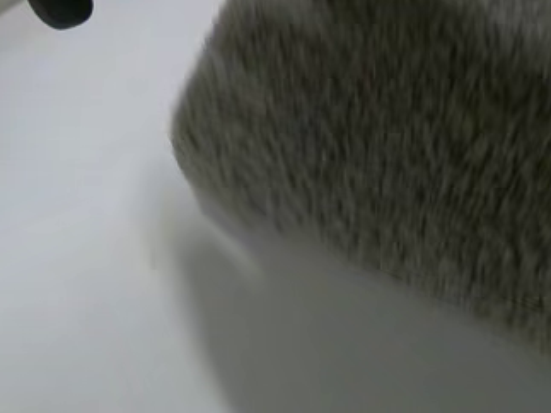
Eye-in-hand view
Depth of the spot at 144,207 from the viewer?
25.9 centimetres.
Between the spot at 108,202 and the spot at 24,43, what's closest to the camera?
The spot at 108,202.
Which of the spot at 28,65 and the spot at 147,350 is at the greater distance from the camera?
The spot at 28,65.
